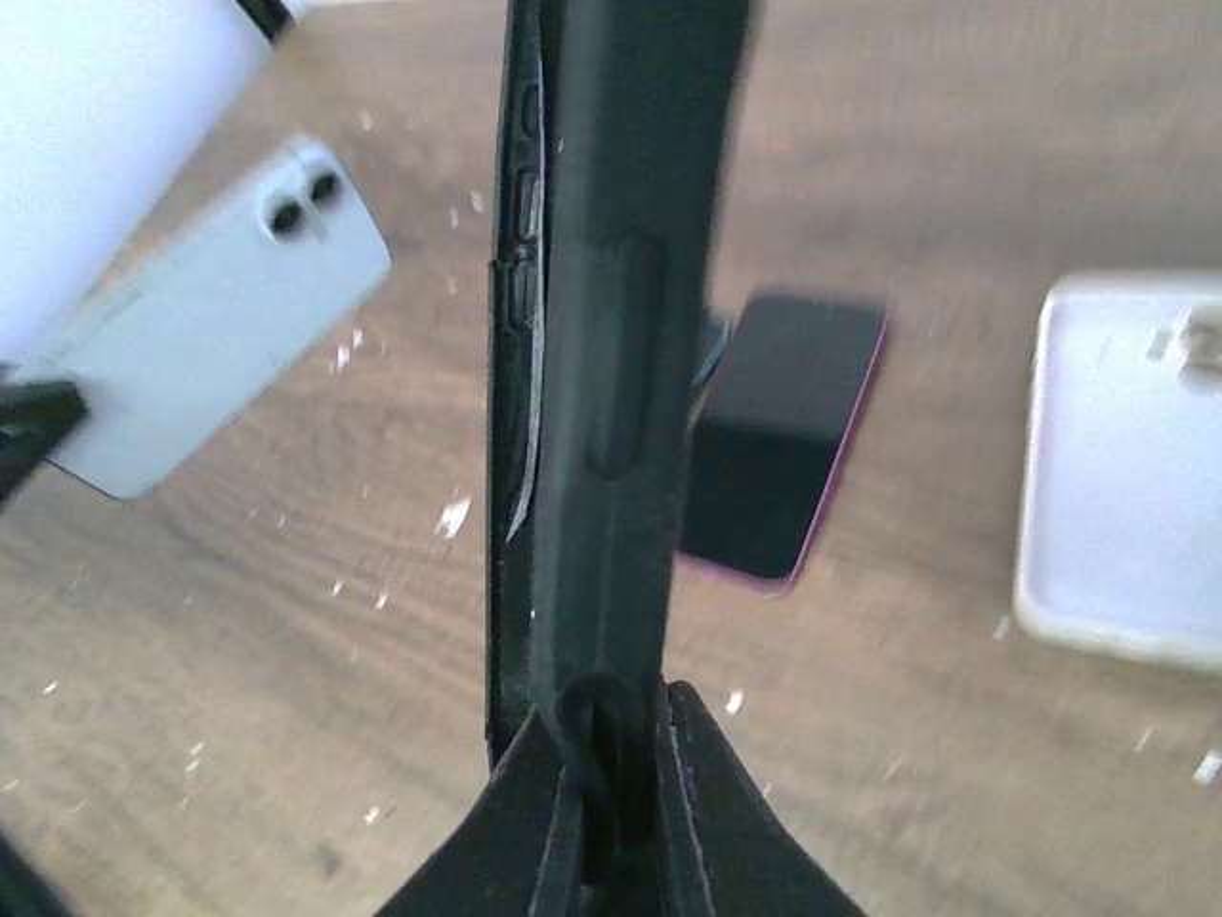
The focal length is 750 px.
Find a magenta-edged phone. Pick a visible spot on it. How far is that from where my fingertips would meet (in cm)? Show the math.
Where the fingertips would meet: at (619, 727), depth ≈ 9.5 cm
Magenta-edged phone: at (787, 396), depth ≈ 34.5 cm
Ahead = object depth - fingertip depth = 34.5 - 9.5 = 25.0 cm
Right of the fingertips ≈ 8.2 cm
Down from the fingertips ≈ -6.3 cm
Distance = √(ahead² + right² + down²) = √(25.0² + 8.2² + (-6.3)²) = 27.1 cm
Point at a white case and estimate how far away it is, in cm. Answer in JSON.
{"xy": [1117, 574], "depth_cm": 26.9}
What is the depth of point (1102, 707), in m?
0.26
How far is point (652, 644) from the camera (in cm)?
6.0
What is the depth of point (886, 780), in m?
0.27
